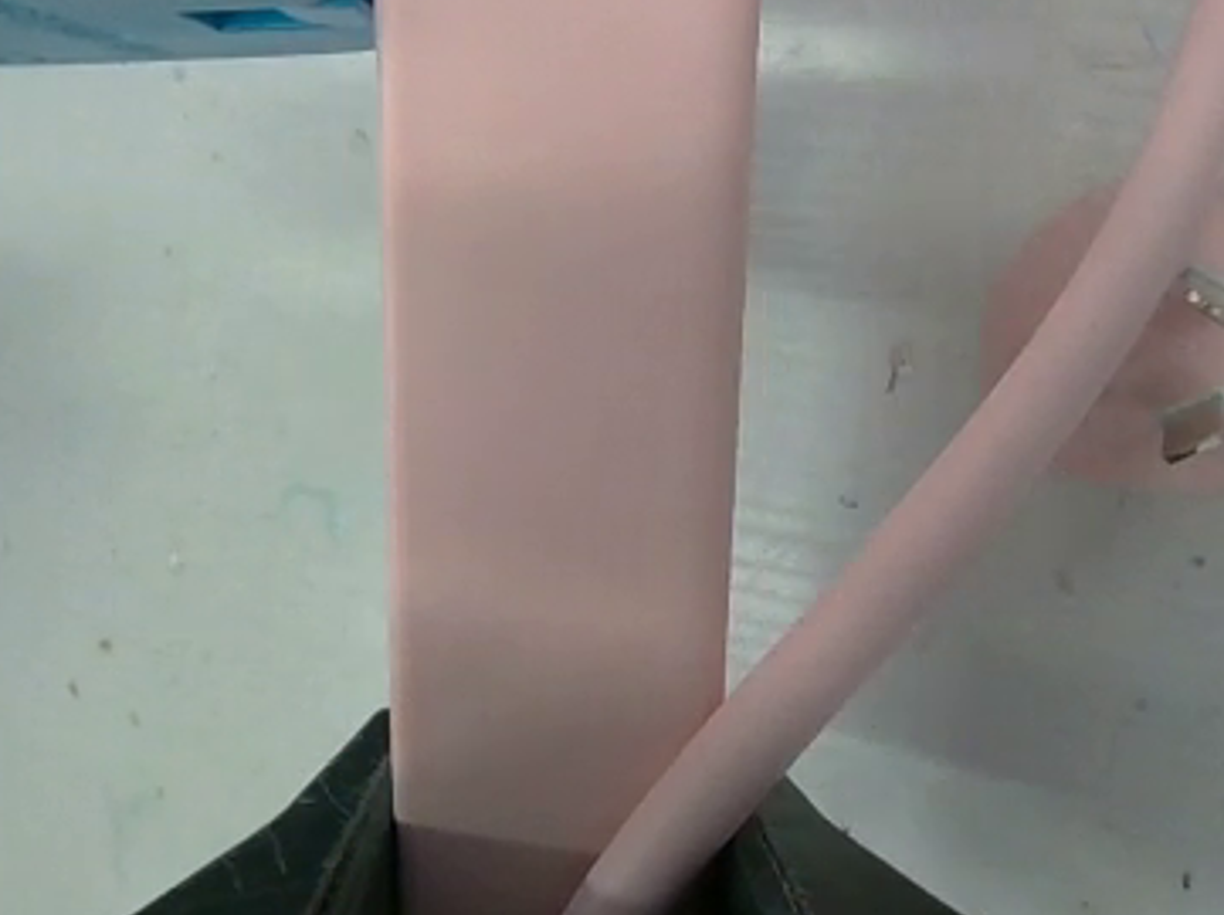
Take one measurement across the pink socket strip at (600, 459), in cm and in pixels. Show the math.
Real span ~ 2.6 cm
Edge pixels: (391, 459), (734, 459)
Span in the image = 734 - 391 = 343 px
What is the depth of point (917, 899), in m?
0.097
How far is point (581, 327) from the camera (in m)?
0.099
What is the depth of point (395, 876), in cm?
11.3
